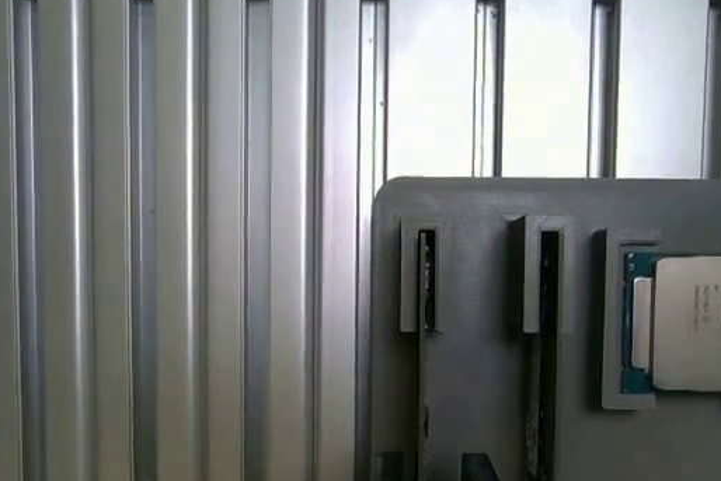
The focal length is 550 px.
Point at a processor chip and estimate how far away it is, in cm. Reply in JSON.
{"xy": [713, 302], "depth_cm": 17.1}
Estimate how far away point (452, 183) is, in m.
0.185
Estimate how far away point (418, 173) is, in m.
0.192
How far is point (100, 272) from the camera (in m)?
0.195
